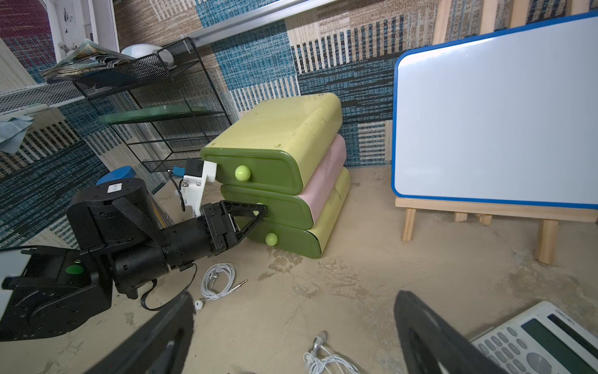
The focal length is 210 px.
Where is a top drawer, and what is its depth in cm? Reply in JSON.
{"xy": [268, 152], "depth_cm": 28.9}
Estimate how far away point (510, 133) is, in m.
0.28
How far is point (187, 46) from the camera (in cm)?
53.8
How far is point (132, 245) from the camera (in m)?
0.25
